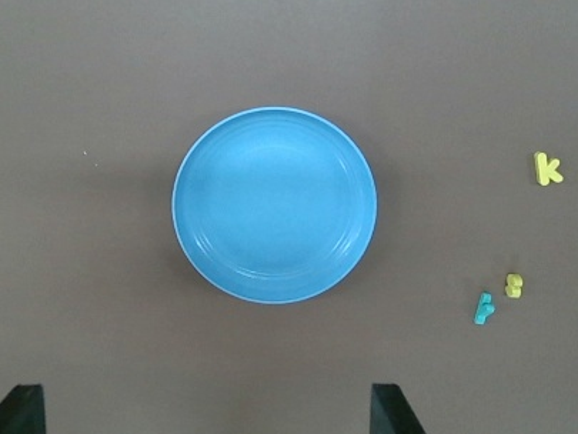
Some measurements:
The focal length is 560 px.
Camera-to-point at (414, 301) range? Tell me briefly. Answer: About 599 millimeters from the camera.
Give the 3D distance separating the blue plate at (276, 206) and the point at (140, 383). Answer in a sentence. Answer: My estimate is 254 millimeters.
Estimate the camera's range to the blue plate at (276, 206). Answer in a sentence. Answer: That's 555 millimeters.
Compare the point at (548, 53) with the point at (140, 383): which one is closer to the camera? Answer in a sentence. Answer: The point at (548, 53) is closer to the camera.
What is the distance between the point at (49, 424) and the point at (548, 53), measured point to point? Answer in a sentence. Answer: The distance is about 655 millimeters.
